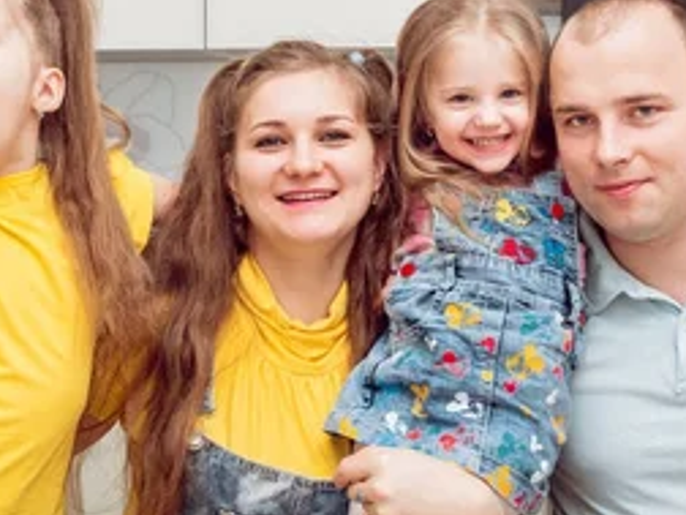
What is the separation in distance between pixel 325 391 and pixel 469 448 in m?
0.22

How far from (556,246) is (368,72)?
339 mm

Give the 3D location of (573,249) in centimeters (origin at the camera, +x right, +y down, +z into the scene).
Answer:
(29, -1, 162)

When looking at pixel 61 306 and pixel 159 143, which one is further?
pixel 159 143

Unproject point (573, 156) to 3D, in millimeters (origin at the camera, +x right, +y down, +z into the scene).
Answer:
(276, -121, 1548)

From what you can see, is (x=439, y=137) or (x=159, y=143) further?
(x=159, y=143)

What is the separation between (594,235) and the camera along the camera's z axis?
165 centimetres

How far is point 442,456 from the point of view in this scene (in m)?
1.45

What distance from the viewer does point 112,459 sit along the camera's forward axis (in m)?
2.39

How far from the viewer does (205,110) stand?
166cm

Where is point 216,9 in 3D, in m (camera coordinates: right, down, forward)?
(-0.25, -0.49, 2.57)

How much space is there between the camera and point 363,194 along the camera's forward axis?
1603 millimetres

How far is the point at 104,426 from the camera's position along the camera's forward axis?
1.72 meters

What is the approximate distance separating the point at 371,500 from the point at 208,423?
0.29 metres

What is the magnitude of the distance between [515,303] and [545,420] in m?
0.14

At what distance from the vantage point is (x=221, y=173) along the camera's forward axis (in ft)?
5.43

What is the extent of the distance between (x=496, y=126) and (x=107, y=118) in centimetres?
52

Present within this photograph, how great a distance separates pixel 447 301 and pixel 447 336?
5 cm

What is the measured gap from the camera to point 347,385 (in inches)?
60.1

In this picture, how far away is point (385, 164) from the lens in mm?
1681
